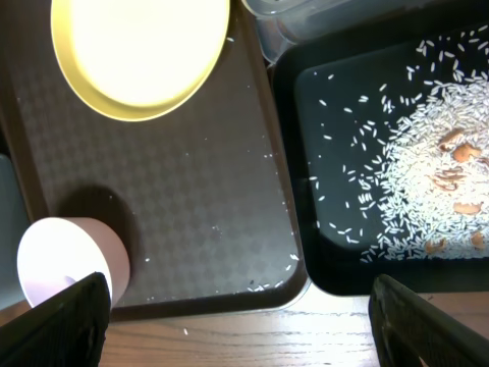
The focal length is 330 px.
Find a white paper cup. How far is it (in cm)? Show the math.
Pixel: (71, 248)
Edge pixels: (17, 261), (128, 261)
Span in the image = 128 - 17 = 111 px
Real span: about 11.5 cm
Distance from the camera = focal length * real span / span in the image = 330 * 11.5 / 111 = 34.2 cm
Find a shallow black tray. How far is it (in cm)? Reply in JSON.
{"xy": [366, 54], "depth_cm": 25.2}
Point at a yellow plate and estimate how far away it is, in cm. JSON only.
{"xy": [138, 46], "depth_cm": 31.2}
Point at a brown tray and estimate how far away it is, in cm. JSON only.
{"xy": [178, 177], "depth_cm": 31.9}
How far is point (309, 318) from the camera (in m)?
0.299
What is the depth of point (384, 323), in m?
0.092
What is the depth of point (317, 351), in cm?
30.1
